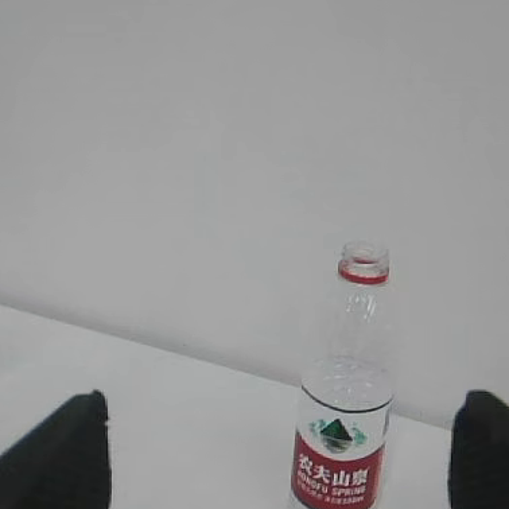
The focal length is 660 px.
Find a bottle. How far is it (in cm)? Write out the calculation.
Location: (348, 391)
Opposite edges: (302, 390), (390, 401)
Apparent size = sqrt((390 - 302)^2 + (401 - 390)^2) = 89 px
Actual size ≈ 5.7 cm
Depth = focal length * actual size / apparent size = 660 * 5.7 / 89 = 42.3 cm
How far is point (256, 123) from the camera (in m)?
0.576
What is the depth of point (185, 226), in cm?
64.3
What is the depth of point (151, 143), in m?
0.622
